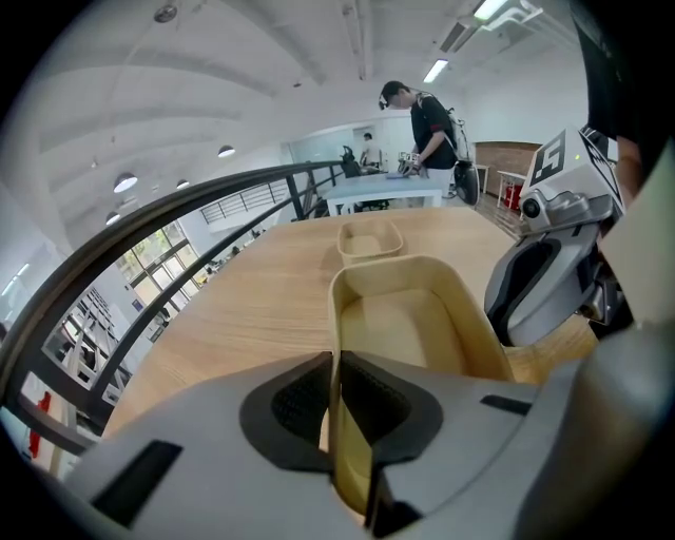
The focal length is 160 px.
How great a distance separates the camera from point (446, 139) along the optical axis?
0.856m

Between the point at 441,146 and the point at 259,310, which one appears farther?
the point at 441,146

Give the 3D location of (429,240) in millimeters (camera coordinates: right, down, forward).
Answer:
(211, -68, 328)

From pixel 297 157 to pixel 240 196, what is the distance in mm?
2817

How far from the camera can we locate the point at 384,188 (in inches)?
40.23

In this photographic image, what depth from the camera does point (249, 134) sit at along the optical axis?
13.389 ft

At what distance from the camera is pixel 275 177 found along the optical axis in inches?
33.94

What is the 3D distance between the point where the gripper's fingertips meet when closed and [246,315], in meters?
0.219

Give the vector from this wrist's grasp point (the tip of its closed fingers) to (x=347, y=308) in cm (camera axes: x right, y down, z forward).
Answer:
(0.5, -0.9, 7.6)

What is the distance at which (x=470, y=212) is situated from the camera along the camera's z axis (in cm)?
42.4

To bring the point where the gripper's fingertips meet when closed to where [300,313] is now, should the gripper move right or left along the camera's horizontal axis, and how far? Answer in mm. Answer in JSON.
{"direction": "left", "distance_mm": 63}

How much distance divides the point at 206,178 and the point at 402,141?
7.606m

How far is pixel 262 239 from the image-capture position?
1.823 ft

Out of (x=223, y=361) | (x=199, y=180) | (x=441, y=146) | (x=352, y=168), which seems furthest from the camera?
(x=199, y=180)

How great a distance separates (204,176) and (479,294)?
852.4 centimetres

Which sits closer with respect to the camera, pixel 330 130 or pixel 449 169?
pixel 449 169

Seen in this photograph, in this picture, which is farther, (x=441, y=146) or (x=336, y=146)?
(x=336, y=146)

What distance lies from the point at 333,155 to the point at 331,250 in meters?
6.429

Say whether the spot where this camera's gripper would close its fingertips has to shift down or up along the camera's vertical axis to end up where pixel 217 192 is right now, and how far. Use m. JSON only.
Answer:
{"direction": "up", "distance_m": 0.354}

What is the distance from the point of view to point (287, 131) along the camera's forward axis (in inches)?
162.22

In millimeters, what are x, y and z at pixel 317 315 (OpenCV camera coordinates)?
(-27, 65, 227)

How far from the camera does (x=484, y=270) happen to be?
22.3 cm

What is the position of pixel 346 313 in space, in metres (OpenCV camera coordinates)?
(0.012, 0.049, 0.180)

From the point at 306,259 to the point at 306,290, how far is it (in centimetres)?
10.5

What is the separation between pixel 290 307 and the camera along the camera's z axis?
251 mm

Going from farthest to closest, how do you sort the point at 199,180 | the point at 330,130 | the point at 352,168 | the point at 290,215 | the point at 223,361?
the point at 199,180, the point at 330,130, the point at 290,215, the point at 352,168, the point at 223,361

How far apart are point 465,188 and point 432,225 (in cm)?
130.5
